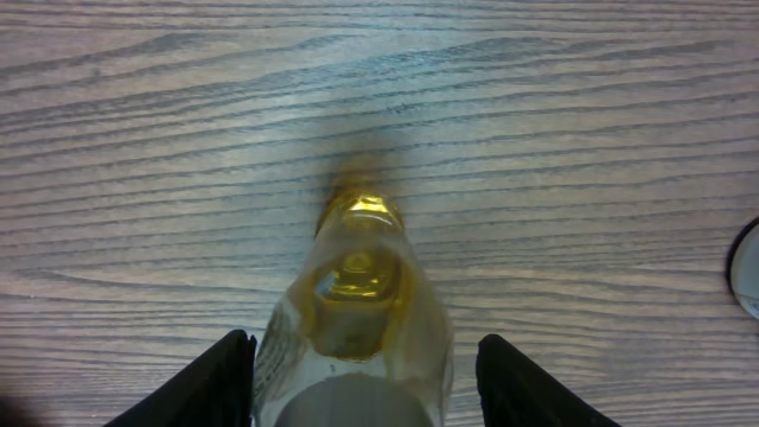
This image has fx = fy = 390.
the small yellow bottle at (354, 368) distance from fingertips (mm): 27
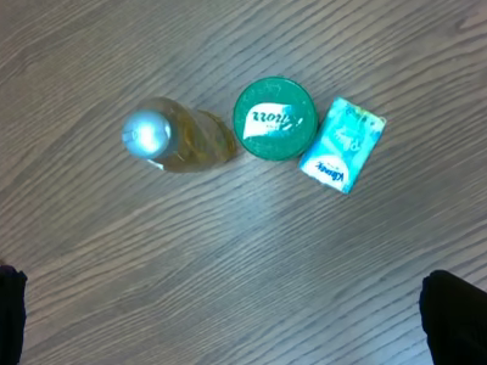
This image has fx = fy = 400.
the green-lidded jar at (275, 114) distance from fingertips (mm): 212
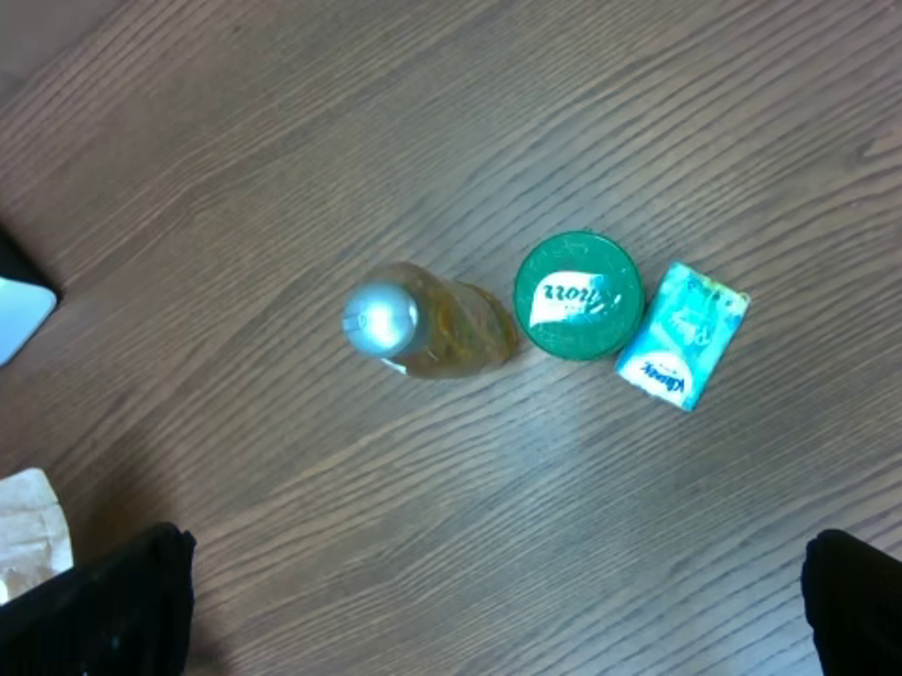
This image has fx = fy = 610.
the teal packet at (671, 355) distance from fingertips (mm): 269
